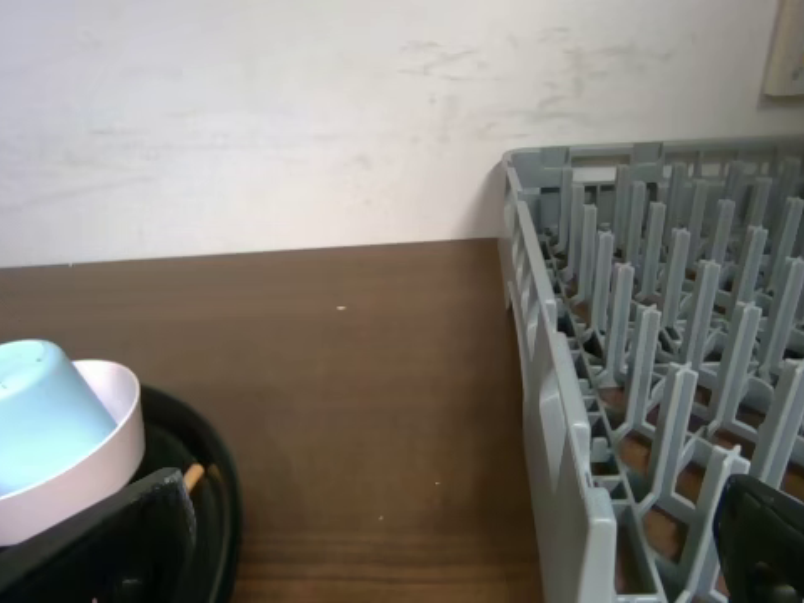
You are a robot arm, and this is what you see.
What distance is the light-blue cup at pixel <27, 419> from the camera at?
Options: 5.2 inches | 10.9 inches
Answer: 10.9 inches
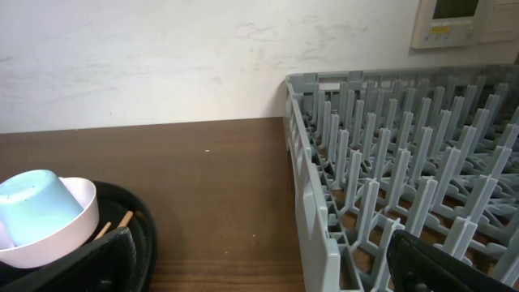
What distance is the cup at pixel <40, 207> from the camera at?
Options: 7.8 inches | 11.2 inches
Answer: 11.2 inches
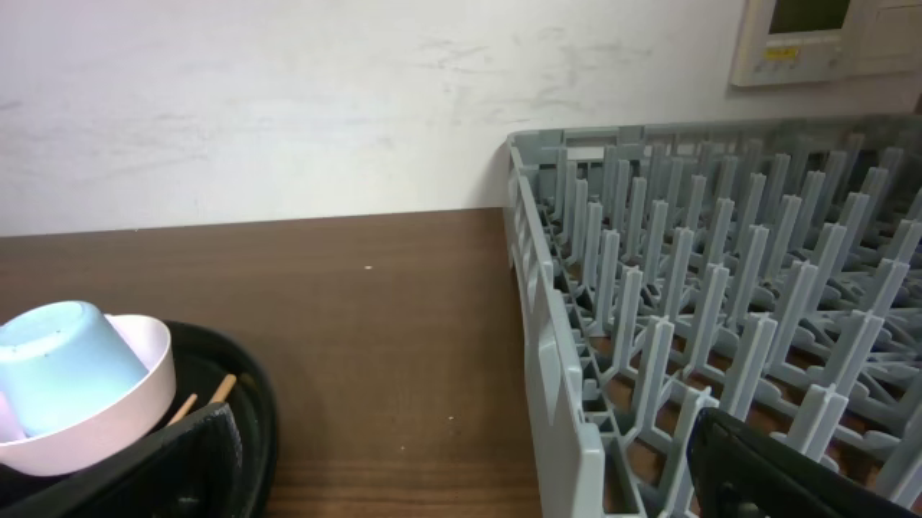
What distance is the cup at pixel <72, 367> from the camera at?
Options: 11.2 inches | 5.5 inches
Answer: 11.2 inches
